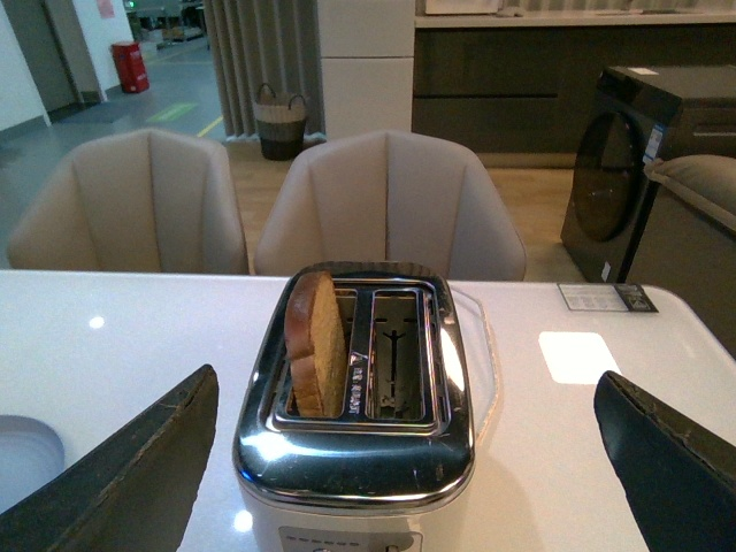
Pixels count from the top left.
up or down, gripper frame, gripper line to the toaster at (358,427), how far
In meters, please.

I'd say 0.150 m down.

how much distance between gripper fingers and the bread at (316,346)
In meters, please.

My estimate: 0.220 m.

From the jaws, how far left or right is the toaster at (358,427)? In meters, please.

About 0.014 m left.

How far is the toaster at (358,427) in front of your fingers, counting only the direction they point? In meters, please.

0.124 m.

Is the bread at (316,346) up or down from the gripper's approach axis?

Go down.

